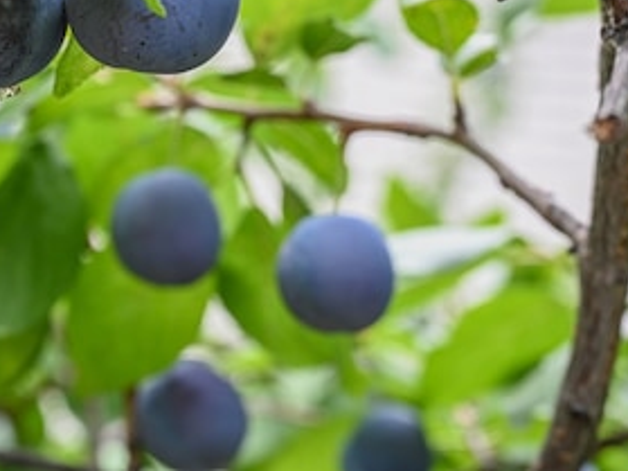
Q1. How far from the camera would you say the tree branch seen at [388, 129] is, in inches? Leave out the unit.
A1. 25.3

